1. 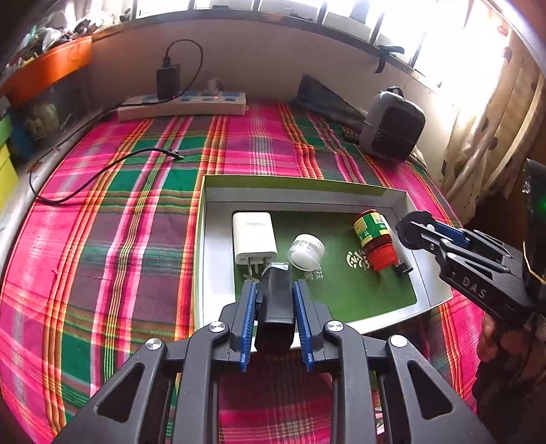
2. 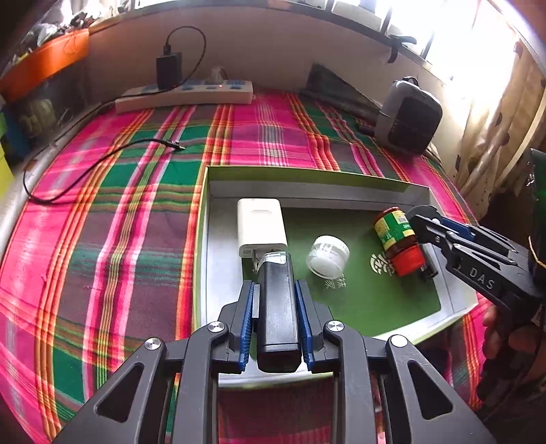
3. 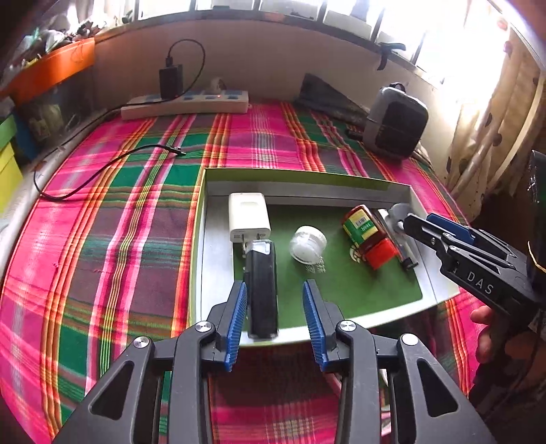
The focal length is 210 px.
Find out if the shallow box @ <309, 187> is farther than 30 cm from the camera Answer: No
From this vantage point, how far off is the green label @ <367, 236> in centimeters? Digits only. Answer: 18.0
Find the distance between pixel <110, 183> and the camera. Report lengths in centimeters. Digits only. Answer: 19.1
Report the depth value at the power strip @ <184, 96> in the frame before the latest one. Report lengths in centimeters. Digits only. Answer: 27.5
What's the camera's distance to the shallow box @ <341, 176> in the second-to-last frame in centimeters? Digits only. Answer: 17.3
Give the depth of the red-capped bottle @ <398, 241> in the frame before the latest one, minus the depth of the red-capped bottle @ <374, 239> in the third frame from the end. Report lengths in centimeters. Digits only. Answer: -2.8
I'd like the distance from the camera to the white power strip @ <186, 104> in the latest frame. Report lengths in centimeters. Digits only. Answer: 30.7
